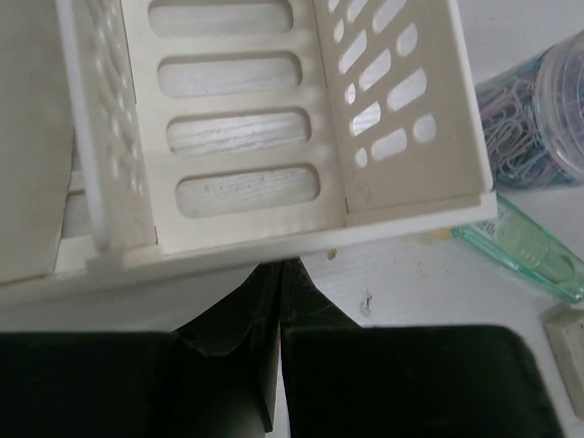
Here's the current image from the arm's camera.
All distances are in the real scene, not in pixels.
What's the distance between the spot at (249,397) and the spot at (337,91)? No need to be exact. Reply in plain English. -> ~13 centimetres
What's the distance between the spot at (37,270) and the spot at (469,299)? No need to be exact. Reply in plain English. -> ~18 centimetres
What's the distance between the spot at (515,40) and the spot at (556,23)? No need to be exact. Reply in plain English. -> ~3 centimetres
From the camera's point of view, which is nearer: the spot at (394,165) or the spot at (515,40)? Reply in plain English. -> The spot at (394,165), it seems.
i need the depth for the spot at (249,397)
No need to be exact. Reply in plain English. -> Somewhere near 7 centimetres.
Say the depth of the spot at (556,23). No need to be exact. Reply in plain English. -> Roughly 20 centimetres.
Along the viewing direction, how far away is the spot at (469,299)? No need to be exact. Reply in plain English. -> Approximately 19 centimetres.
